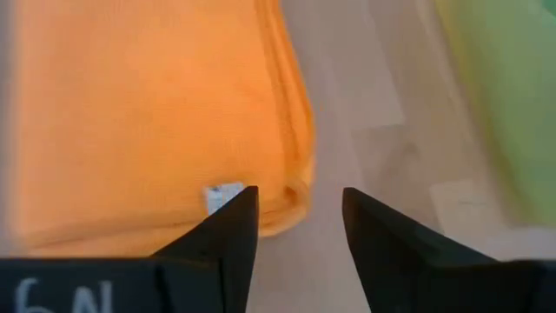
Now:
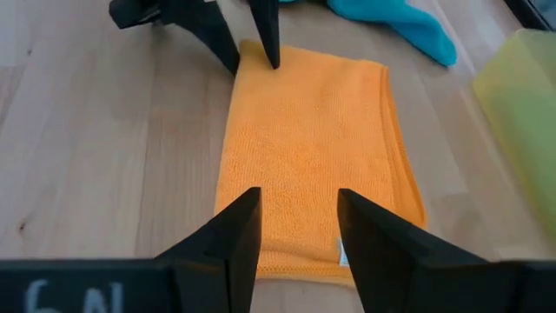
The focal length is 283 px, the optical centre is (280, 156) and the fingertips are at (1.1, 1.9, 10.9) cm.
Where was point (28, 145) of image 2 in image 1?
out of view
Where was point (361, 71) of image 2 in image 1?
out of view
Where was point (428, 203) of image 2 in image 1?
[347, 134]
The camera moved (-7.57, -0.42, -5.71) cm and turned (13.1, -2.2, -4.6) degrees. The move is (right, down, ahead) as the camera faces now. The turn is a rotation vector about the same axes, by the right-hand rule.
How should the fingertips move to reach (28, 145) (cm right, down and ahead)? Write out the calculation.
Match in image 1: out of view, so can't triangulate
Depth ≈ 19.4 cm
Right of the camera ≈ -17.6 cm
Down from the camera ≈ -0.8 cm
Offset = (right, down, depth) - fingertips = (-17.6, -0.8, 19.4) - (1.1, 1.9, 10.9) = (-18.7, -2.7, 8.5) cm
Between the fingers? no
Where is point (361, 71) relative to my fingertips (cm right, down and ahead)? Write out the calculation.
Match in image 1: out of view, so can't triangulate
Depth ≈ 28.6 cm
Right of the camera ≈ 8.3 cm
Down from the camera ≈ -8.7 cm
Offset = (right, down, depth) - fingertips = (8.3, -8.7, 28.6) - (1.1, 1.9, 10.9) = (7.2, -10.6, 17.7) cm
Between the fingers? no
